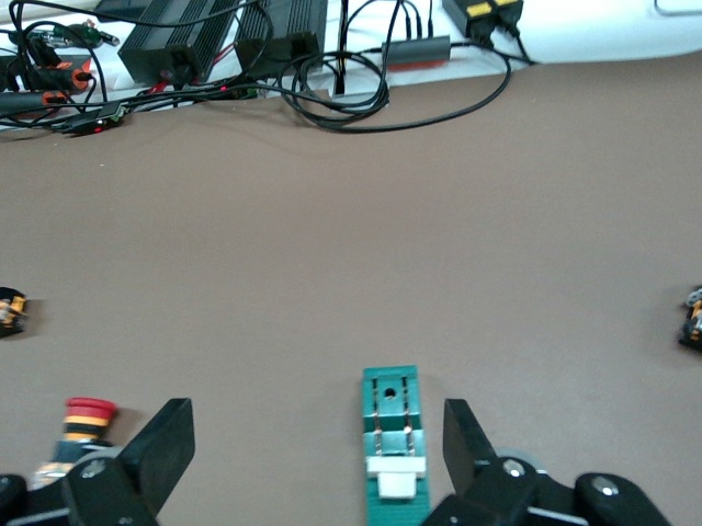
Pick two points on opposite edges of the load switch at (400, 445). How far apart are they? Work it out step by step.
Real size ≈ 4.2 cm
Opposite edges: (364, 447), (424, 445)
Apparent size = √((424 - 364)² + (447 - 445)²) = 60 px
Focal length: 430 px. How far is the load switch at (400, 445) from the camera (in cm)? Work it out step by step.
Distance = focal length × real size / apparent size = 430 × 4.2 / 60 = 30.1 cm
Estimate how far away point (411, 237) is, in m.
0.434
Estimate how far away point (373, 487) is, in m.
0.288
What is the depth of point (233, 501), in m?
0.322
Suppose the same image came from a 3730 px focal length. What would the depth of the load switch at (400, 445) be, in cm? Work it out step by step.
Distance = focal length × real size / apparent size = 3730 × 4.2 / 60 = 261.1 cm
